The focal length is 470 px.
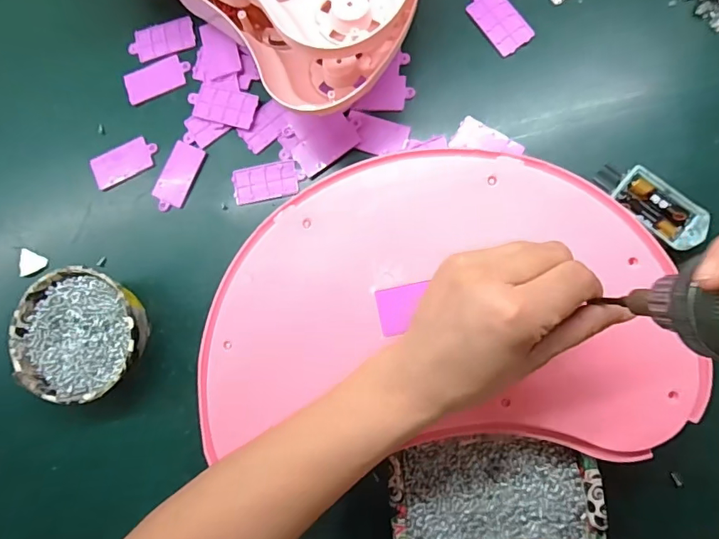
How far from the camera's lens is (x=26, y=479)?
0.457 m

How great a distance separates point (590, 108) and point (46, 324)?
0.519 meters

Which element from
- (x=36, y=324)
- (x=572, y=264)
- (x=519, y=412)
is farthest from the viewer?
(x=36, y=324)

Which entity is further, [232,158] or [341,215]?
[232,158]

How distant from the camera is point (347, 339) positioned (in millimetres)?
347

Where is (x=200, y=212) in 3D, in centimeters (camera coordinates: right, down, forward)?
(-15.2, -5.4, 45.3)

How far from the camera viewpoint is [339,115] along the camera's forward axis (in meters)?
0.434

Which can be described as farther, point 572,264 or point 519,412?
point 519,412

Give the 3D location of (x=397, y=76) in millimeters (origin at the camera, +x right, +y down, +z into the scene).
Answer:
(35, -178, 436)

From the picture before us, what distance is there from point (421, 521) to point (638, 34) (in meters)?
0.446

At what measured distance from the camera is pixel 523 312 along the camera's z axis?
0.221m

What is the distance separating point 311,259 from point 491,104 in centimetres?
21.9

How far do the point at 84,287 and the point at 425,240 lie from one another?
0.302 m

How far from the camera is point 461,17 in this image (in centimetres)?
43.4

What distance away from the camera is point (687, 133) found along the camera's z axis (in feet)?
1.285

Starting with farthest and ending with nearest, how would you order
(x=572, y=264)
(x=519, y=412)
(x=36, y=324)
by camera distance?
(x=36, y=324) > (x=519, y=412) > (x=572, y=264)

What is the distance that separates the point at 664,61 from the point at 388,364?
365 millimetres

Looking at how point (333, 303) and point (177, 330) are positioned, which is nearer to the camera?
point (333, 303)

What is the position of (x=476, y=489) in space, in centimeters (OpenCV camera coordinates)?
(8.8, 16.5, 35.4)

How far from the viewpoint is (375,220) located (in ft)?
1.146

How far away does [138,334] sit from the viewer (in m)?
0.423

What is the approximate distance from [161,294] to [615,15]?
48.4 cm

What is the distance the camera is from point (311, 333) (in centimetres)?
35.2
